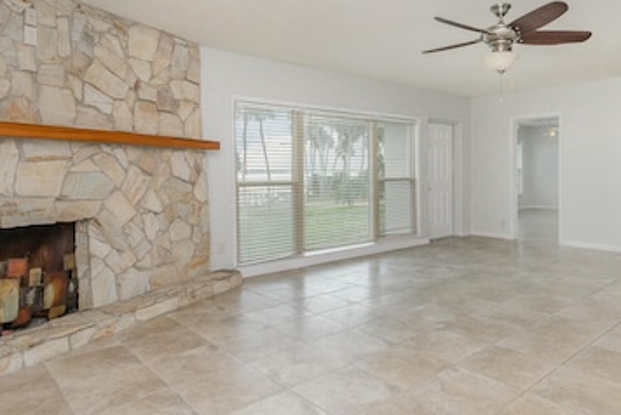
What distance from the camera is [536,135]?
12385 millimetres

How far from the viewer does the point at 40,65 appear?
3.43 meters

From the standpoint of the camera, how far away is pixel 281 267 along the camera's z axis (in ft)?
18.3

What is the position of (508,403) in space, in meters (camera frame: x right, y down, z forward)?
(1.03, 1.01, 2.30)

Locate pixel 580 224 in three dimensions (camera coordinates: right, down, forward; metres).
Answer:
(4.07, 0.24, 6.40)

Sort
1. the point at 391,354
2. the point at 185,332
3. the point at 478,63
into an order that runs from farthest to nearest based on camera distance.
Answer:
the point at 478,63 → the point at 185,332 → the point at 391,354

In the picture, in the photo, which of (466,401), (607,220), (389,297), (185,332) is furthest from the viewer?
(607,220)

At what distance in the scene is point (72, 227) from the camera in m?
3.89

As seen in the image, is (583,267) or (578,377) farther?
(583,267)

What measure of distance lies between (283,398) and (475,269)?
3510 millimetres

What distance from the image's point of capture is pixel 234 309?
4149 millimetres

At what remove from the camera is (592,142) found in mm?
6089

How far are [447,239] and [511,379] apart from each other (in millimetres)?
5074

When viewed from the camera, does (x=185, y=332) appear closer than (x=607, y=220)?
Yes

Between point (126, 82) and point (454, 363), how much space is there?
136 inches

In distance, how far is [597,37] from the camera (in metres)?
4.01

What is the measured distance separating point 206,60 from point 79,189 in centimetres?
191

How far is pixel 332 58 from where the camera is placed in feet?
16.7

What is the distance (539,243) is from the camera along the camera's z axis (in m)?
6.89

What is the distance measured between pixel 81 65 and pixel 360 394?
320 centimetres

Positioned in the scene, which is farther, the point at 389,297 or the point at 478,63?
the point at 478,63

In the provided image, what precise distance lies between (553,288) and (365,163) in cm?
301

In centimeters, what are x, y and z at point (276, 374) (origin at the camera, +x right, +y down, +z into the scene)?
(-18, 99, 282)
